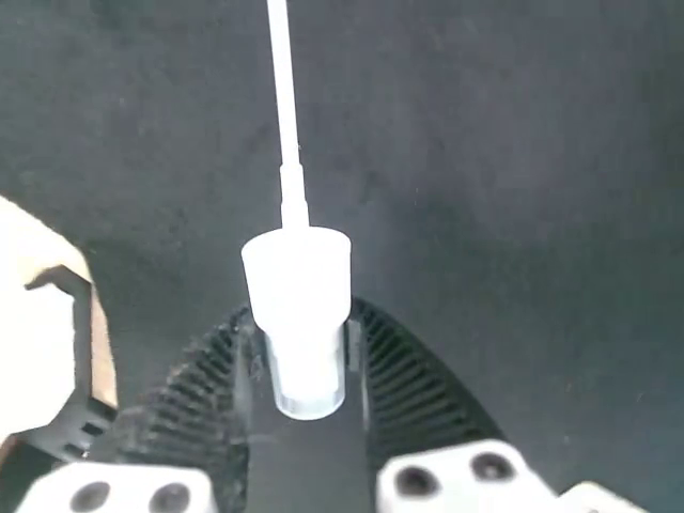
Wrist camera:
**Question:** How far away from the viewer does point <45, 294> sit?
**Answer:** About 0.178 m.

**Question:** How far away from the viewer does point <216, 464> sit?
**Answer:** About 0.083 m.

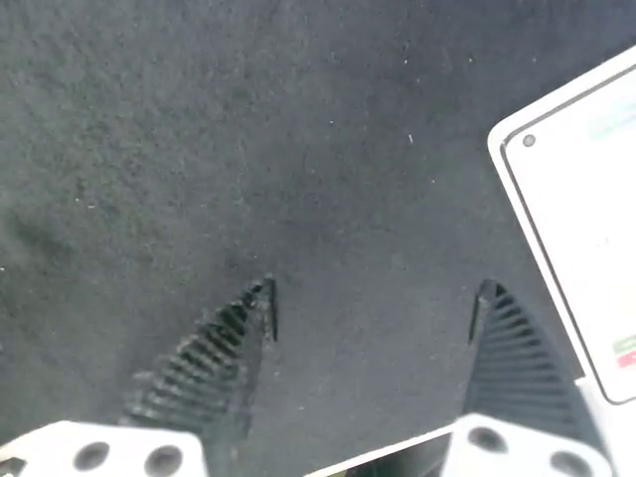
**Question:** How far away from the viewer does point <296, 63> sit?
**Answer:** About 0.165 m.

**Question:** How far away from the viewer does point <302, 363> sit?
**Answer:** About 0.217 m.

